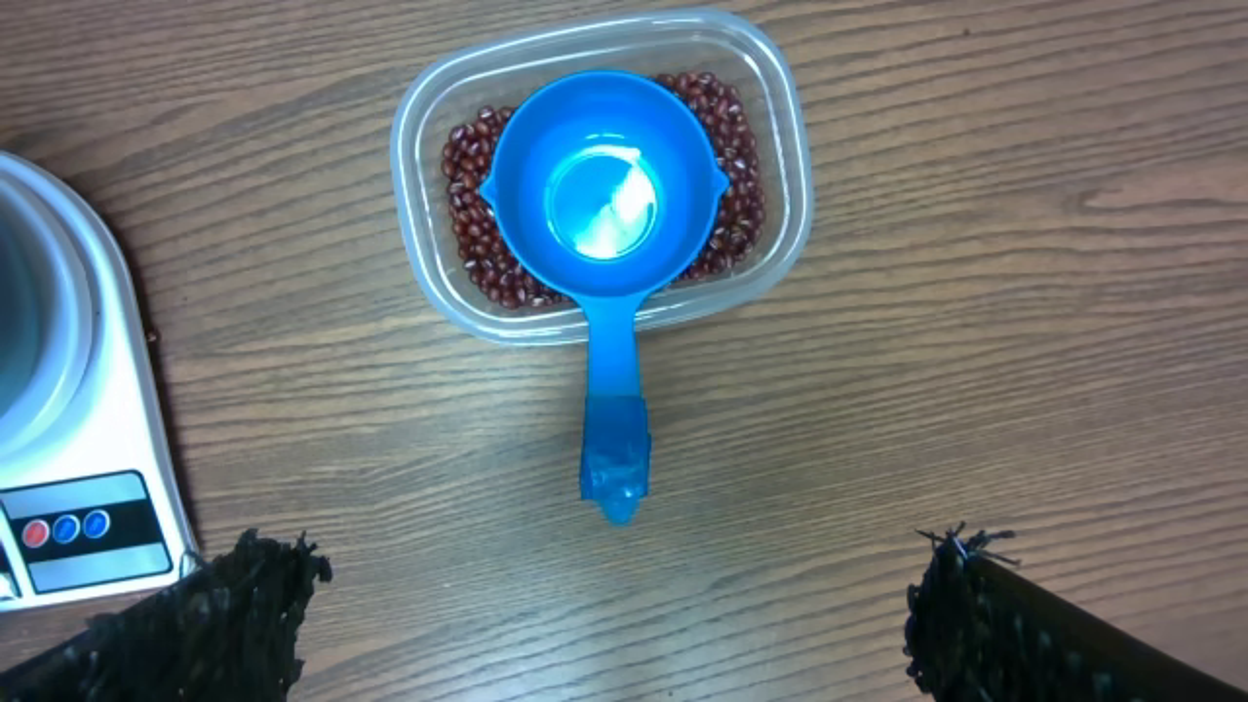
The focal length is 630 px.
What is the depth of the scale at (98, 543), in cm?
30.5
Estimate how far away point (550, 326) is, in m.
0.251
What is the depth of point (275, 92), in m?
0.303
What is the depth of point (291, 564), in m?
0.089
